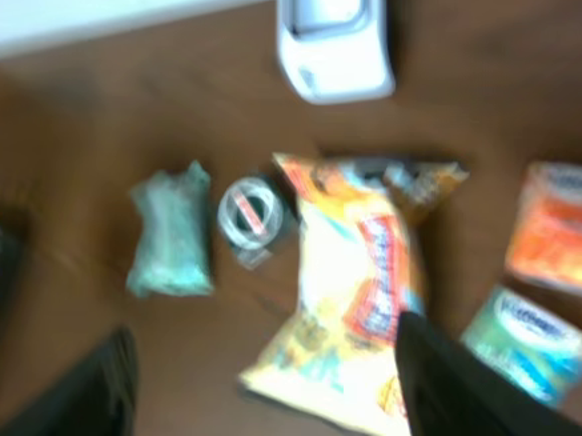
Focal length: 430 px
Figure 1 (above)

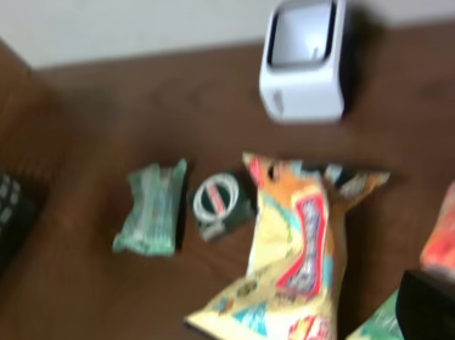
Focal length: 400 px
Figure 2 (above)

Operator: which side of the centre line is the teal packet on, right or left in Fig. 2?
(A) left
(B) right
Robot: A
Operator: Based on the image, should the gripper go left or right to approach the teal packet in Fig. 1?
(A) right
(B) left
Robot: A
